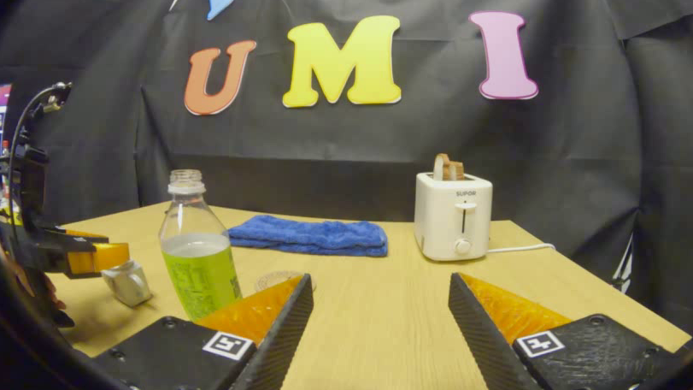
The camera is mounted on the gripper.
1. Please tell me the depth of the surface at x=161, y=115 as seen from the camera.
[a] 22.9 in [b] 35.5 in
[b] 35.5 in
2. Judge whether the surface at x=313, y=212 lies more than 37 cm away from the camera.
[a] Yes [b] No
[a] Yes
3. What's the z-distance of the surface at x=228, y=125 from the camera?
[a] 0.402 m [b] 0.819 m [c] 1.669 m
[b] 0.819 m
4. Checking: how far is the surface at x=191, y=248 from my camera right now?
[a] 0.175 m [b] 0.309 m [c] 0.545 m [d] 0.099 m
[a] 0.175 m
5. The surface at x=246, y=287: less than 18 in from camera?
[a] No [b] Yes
[b] Yes
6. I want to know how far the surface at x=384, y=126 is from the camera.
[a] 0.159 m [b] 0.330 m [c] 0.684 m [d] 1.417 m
[c] 0.684 m
